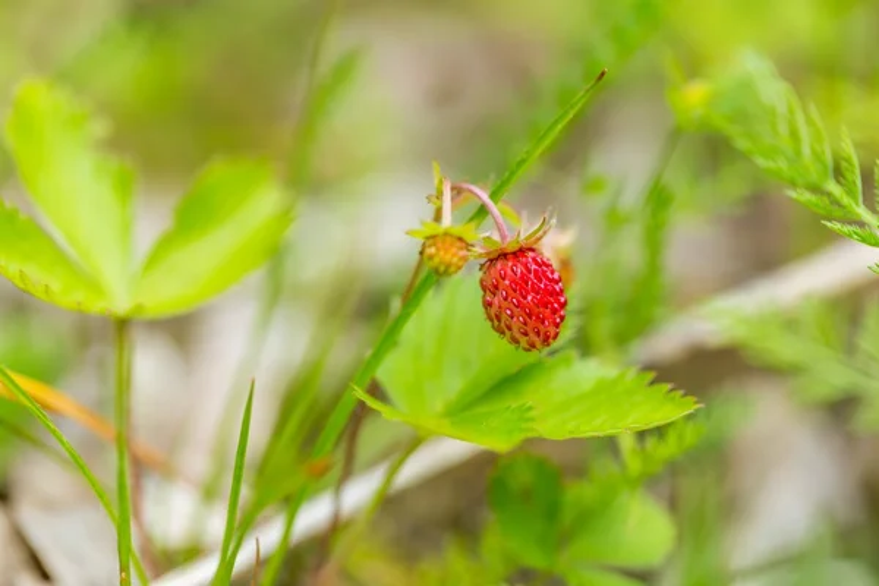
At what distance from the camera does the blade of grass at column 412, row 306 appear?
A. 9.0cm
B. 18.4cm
B.
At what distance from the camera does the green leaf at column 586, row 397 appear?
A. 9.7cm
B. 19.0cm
B.
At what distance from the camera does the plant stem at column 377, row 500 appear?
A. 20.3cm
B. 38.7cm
A.
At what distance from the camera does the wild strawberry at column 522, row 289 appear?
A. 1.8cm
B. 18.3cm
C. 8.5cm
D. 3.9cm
B.
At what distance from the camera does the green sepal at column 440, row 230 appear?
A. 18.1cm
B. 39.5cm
A.
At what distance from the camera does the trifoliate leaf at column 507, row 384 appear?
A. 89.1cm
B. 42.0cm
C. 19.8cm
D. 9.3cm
C.
